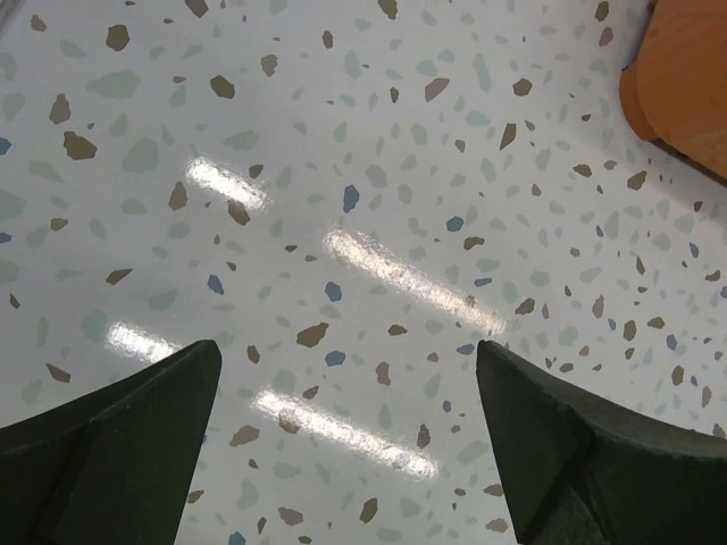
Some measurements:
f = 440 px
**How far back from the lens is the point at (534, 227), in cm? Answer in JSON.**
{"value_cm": 38}

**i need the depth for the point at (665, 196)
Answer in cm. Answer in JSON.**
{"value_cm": 41}

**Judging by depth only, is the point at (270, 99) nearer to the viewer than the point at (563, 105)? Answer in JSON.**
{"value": true}

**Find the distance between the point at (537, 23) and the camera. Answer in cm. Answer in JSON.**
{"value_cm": 38}

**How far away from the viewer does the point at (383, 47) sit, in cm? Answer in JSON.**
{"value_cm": 35}

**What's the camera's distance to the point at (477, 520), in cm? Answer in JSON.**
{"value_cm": 37}

